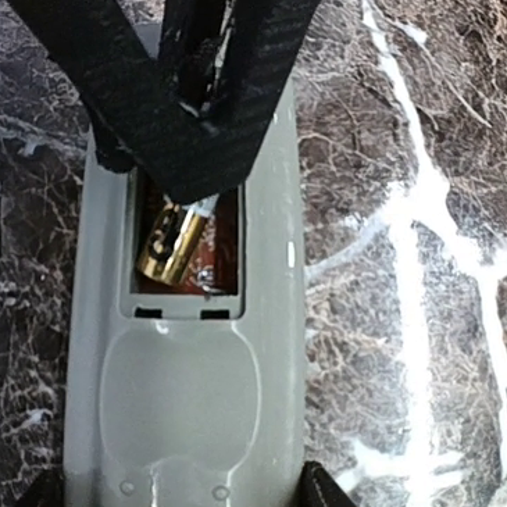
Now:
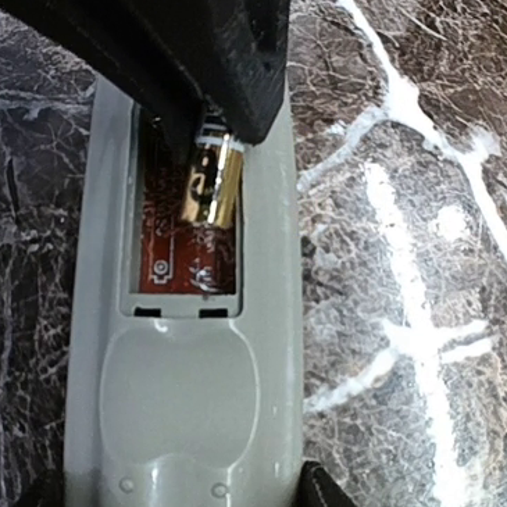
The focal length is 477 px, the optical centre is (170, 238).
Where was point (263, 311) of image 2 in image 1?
moved
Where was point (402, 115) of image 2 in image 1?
[425, 214]
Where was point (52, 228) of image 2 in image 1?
[31, 284]
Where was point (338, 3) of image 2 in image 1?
[380, 66]
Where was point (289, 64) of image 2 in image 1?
[312, 135]
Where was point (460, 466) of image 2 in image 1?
out of view
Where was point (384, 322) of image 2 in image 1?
[355, 443]
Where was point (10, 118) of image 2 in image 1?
[4, 150]
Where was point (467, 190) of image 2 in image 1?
[476, 310]
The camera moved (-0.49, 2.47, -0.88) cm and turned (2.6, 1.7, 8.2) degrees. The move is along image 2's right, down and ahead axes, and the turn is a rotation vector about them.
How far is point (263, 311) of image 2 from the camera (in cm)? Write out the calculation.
Same point in image 1: it moved, so can't triangulate
Depth by eye ≈ 9.0 cm
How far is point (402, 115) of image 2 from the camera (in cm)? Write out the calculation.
Same point in image 1: (425, 214)
Lens distortion: too large to triangulate
Depth by eye ≈ 12.1 cm
